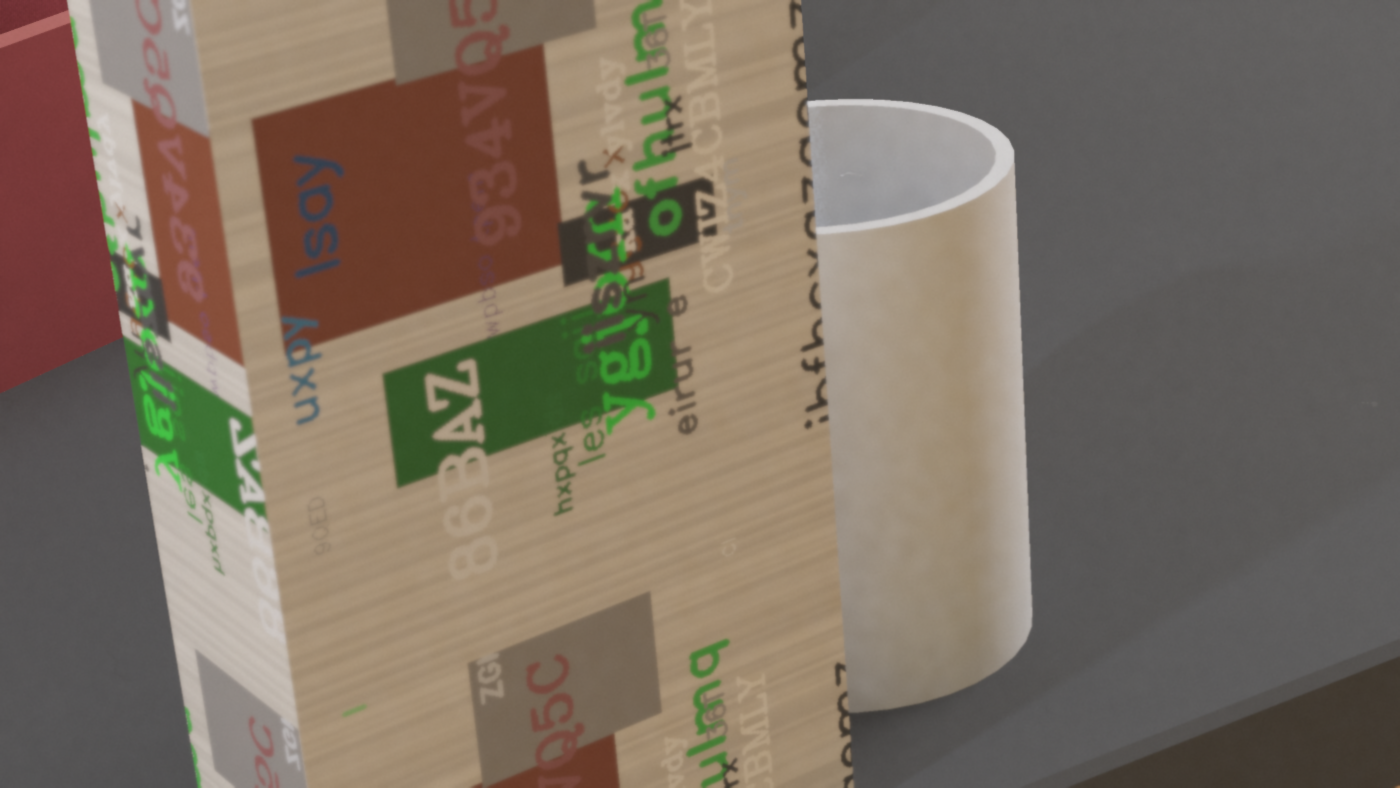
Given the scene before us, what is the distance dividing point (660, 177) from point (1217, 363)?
9.46 inches

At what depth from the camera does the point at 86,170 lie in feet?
2.302

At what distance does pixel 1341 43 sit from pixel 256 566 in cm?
48.2

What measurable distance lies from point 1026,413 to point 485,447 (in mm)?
221

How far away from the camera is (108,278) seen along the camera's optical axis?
28.07 inches

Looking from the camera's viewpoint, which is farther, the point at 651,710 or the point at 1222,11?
the point at 1222,11

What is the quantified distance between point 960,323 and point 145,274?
144 mm

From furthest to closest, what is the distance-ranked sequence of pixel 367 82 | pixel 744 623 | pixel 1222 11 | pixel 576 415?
1. pixel 1222 11
2. pixel 744 623
3. pixel 576 415
4. pixel 367 82

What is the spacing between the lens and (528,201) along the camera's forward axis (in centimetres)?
43.8

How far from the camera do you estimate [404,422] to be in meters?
0.437

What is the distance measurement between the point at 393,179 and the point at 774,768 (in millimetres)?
126

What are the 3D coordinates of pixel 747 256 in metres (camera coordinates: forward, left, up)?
(0.463, -0.007, 0.020)

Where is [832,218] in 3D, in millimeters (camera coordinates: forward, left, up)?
(569, -24, 32)

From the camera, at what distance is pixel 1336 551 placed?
0.580 meters

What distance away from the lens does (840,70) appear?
2.800 ft

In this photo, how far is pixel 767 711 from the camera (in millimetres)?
493

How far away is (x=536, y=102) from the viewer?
433mm

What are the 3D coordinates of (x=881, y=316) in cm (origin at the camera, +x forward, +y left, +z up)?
(51.1, -2.9, 1.3)

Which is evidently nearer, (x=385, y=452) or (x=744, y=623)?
(x=385, y=452)

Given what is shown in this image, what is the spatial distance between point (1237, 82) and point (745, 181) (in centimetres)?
38.8

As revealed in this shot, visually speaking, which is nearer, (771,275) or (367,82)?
(367,82)

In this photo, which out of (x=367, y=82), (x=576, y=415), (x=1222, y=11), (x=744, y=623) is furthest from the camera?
(x=1222, y=11)

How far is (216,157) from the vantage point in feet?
1.335
